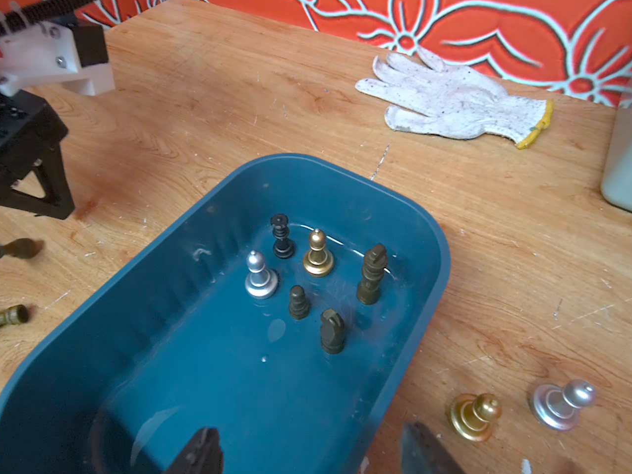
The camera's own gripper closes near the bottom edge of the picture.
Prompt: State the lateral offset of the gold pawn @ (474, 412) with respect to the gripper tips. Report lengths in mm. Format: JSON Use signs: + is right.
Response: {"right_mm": 89}

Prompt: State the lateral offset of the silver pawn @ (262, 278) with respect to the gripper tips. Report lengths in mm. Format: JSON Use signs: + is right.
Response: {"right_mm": -38}

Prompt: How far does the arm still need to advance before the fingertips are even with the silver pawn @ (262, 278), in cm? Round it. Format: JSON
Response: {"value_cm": 16}

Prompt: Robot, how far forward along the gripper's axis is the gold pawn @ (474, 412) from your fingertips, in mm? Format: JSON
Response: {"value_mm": 66}

